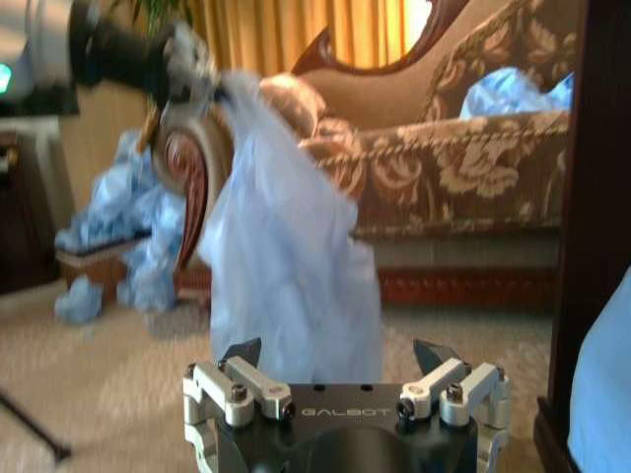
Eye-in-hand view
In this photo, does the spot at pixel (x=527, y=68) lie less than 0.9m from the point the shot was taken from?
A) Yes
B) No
B)
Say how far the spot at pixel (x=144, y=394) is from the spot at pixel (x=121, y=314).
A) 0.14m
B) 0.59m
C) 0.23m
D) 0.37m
B)
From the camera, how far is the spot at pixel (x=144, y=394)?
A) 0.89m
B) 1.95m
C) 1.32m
A)
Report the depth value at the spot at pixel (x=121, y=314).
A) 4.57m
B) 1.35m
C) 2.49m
B)
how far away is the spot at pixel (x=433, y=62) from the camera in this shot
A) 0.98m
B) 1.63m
B)
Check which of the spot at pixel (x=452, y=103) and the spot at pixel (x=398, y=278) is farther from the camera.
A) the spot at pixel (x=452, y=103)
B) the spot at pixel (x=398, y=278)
A)
